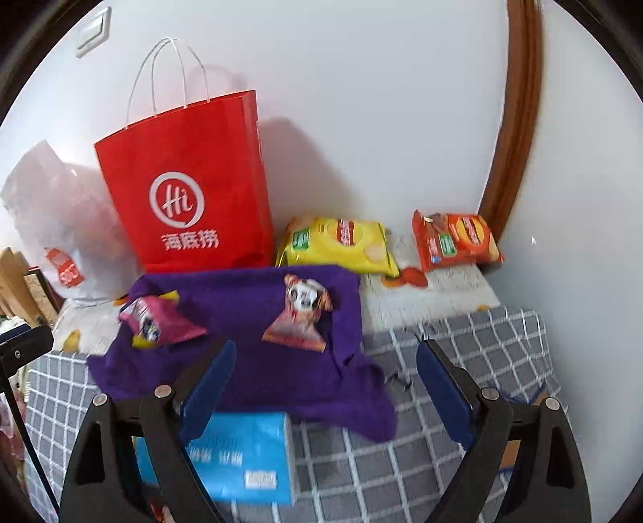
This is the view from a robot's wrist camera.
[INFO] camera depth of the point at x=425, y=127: 35.8 cm
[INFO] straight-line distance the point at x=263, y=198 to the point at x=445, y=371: 31.7 cm
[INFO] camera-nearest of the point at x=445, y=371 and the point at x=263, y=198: the point at x=445, y=371
